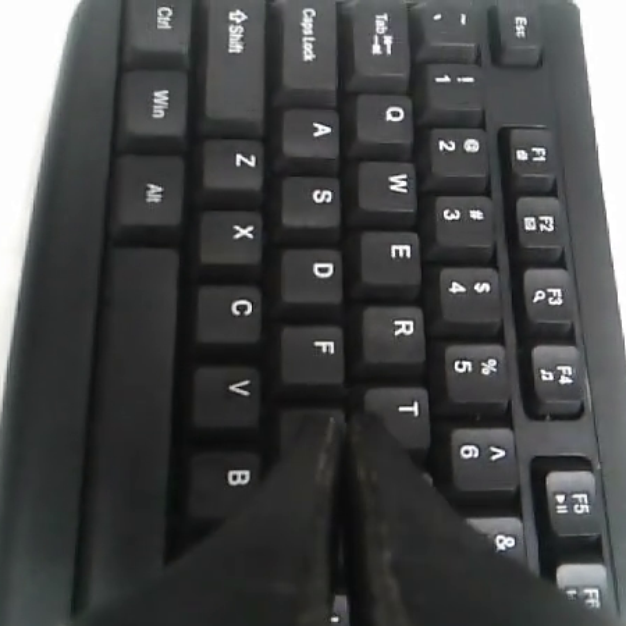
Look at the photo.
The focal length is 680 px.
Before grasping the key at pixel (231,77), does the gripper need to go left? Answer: Yep
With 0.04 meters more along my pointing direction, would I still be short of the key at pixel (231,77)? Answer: Yep
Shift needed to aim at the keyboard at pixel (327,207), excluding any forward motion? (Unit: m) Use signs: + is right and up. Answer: -0.003, +0.038
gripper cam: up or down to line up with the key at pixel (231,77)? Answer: up
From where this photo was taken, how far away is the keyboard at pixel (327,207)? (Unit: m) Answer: 0.165
